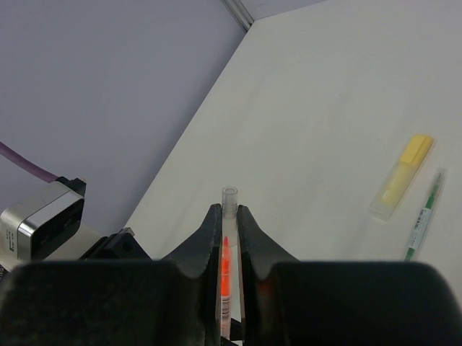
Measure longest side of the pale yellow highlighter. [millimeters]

around 114 millimeters

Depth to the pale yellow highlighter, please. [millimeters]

around 334 millimeters

